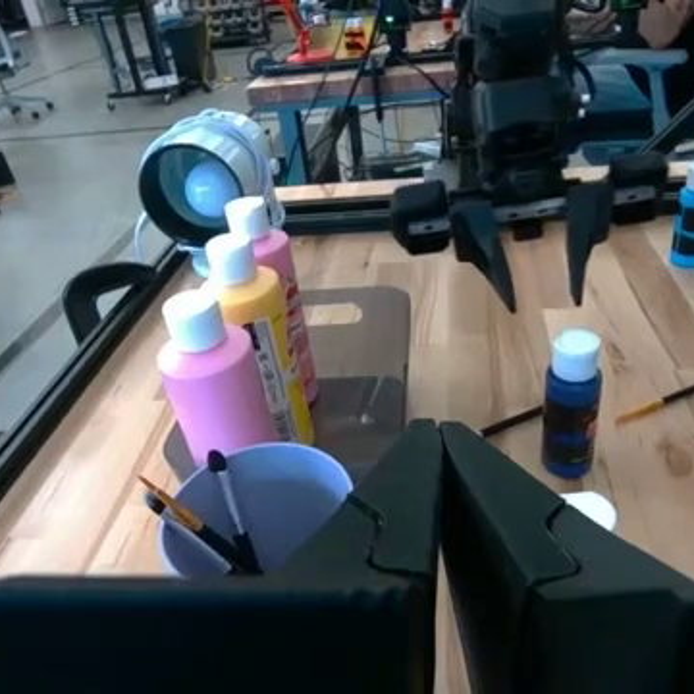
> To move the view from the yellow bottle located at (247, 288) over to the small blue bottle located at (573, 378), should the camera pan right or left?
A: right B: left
A
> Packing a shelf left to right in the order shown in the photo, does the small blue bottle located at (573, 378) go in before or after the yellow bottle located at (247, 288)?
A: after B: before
A
